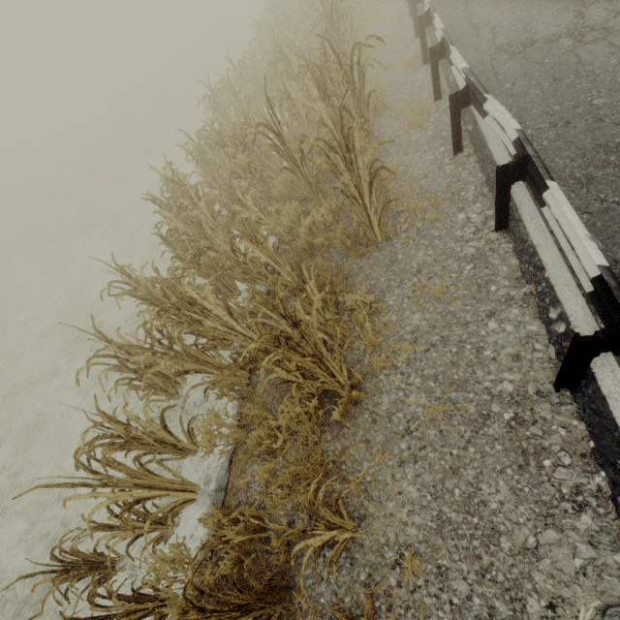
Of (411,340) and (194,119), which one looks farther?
(194,119)

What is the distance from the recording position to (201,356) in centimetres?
413

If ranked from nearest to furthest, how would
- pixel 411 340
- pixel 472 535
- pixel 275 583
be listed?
pixel 472 535 < pixel 275 583 < pixel 411 340

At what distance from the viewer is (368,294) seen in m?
3.88

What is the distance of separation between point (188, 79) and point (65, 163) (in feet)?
44.1

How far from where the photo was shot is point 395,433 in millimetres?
3010

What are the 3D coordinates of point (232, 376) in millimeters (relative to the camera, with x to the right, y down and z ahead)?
(-973, 828, 3869)

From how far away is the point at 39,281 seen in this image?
12211mm

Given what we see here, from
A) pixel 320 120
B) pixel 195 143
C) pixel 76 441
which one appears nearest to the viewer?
pixel 320 120

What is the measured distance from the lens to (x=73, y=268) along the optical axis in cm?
1133

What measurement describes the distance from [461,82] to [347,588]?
6.59 m

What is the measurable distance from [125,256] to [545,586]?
11321 millimetres

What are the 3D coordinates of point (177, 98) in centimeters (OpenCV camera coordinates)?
(-943, -1510, 2211)

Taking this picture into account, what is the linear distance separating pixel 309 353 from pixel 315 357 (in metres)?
0.11

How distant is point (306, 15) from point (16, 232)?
21090 mm

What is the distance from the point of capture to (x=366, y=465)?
2955 millimetres

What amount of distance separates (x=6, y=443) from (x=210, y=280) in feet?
23.2

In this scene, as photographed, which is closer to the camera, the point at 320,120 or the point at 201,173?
the point at 320,120

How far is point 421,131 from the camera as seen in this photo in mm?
5793

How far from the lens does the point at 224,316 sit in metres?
3.78

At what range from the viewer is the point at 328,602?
250cm

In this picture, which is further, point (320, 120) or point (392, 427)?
point (320, 120)
